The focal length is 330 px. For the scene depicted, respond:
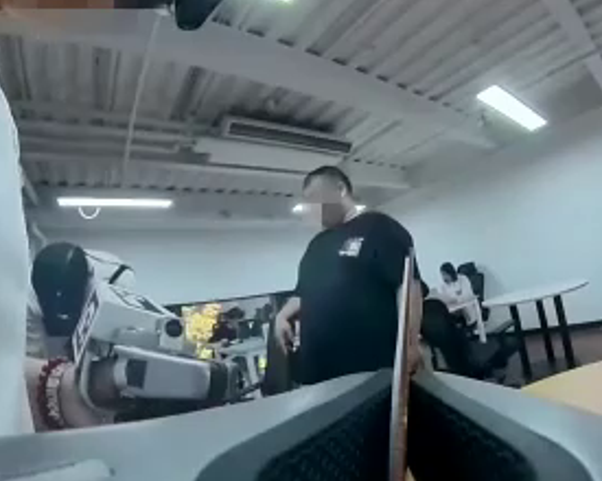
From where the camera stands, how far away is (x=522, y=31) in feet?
6.934

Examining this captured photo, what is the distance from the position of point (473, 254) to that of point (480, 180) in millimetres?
1112

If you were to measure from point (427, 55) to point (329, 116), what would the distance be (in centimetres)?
130.7

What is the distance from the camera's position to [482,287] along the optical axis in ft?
13.765

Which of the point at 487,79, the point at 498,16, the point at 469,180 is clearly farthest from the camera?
the point at 469,180

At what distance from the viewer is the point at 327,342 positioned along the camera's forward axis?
1288mm

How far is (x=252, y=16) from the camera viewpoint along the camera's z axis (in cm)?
211.7

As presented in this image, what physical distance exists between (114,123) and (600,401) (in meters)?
3.874

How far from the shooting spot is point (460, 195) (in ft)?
14.605

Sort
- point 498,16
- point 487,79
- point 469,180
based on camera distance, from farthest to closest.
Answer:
point 469,180 > point 487,79 > point 498,16

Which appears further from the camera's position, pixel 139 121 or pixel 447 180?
pixel 447 180

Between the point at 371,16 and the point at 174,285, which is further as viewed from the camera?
the point at 174,285

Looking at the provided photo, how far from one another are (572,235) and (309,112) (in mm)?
3431

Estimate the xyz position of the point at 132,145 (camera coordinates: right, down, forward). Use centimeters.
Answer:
(-163.9, -85.6, 313.6)

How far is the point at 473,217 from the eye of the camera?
427.7 centimetres

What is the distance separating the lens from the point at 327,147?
11.648 ft

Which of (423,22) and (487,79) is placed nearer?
(423,22)

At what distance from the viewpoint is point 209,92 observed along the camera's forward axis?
294.2cm

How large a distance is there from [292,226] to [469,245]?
9.624 ft

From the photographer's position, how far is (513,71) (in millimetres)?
2665

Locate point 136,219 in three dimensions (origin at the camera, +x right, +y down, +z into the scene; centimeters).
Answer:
(-228.1, -25.5, 467.6)

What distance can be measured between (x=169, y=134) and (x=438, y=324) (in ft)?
9.322

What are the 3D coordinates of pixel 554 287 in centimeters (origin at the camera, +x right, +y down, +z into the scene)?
(213.4, 46.4, 227.0)
